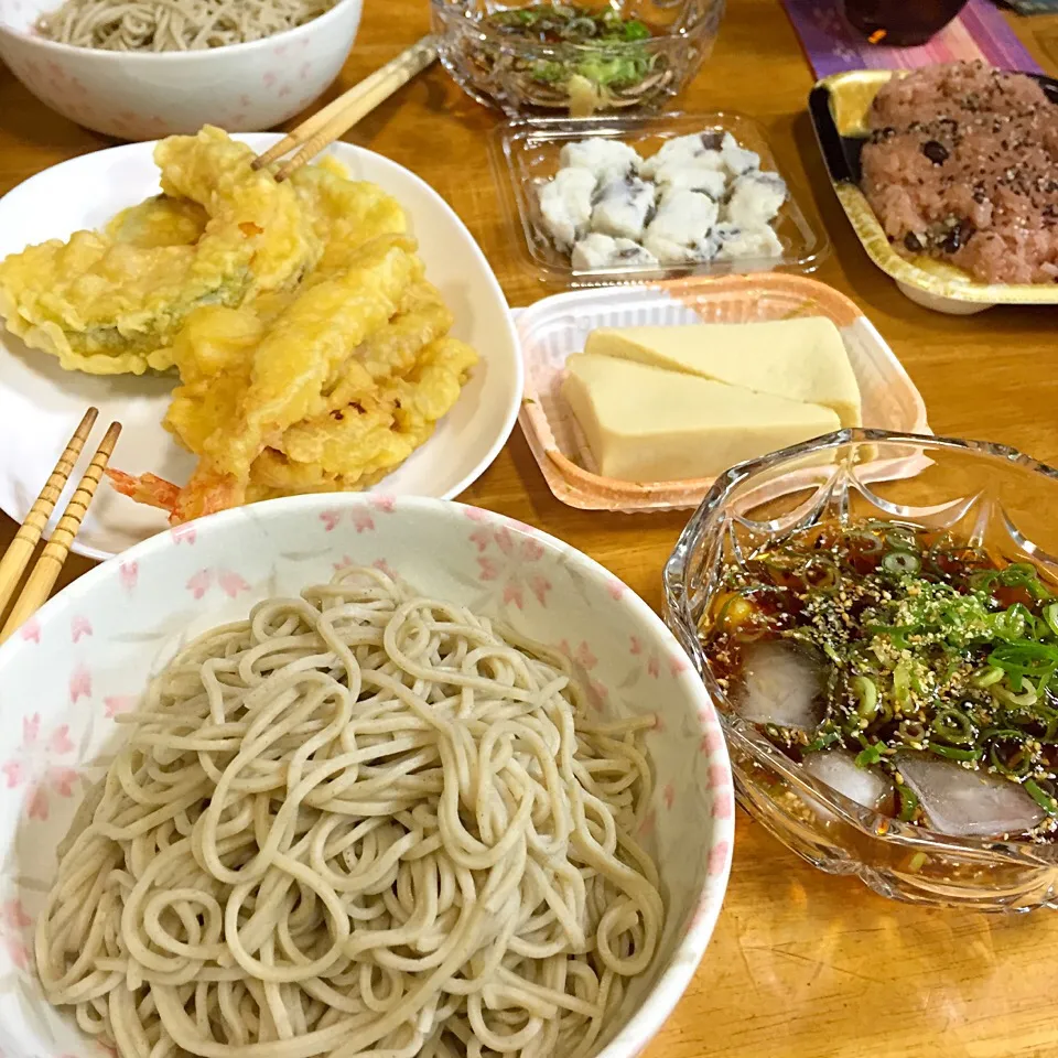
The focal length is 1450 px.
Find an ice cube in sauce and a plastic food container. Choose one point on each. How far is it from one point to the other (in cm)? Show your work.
Ice cube in sauce: at (968, 798), depth ≈ 41.7 cm
Plastic food container: at (691, 306), depth ≈ 56.3 cm
Difference across the image ≈ 17.6 cm
Depth difference = 56.3 − 41.7 = 14.6 cm
Distance = √(difference across the image² + depth difference²) = √(17.6² + 14.6²) = 22.9 cm
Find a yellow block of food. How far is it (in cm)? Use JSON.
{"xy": [749, 358], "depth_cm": 53.0}
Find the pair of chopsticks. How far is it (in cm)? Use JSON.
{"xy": [347, 109], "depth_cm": 56.4}
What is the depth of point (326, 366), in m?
0.48
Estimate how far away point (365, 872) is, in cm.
37.1
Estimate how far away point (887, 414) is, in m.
0.54
